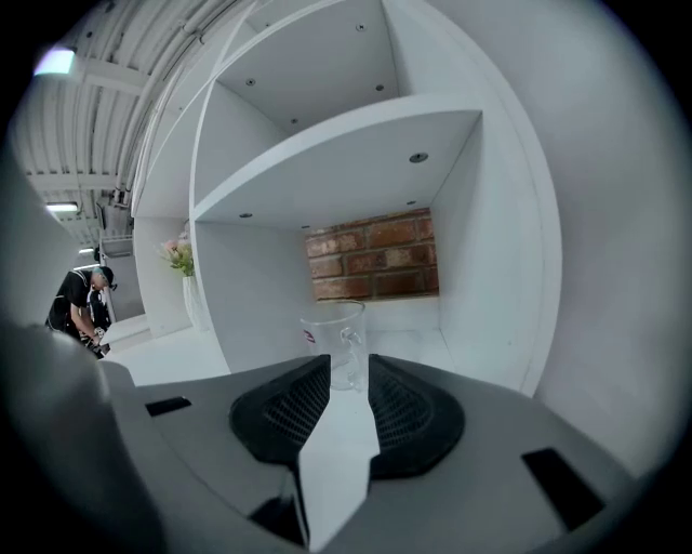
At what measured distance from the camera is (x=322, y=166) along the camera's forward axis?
10.7 centimetres

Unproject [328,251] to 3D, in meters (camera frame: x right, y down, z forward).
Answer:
(-0.051, -0.067, 0.438)

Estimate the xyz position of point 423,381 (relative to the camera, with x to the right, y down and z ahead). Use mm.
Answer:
(35, 49, 64)

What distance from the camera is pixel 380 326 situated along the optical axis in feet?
1.102

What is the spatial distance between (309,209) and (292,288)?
0.516 feet

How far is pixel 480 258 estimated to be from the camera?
0.346ft

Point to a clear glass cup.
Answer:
[336,341]

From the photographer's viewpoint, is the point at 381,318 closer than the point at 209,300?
No

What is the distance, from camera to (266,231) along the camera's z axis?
0.241 metres

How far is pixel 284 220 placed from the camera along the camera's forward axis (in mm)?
226

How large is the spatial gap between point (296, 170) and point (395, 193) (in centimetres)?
12.4

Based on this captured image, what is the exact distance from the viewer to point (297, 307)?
309 mm

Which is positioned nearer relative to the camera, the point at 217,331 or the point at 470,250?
the point at 470,250

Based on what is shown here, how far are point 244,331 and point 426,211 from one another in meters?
0.414

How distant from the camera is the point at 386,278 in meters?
0.397

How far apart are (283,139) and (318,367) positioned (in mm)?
426

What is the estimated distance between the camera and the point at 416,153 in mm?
98
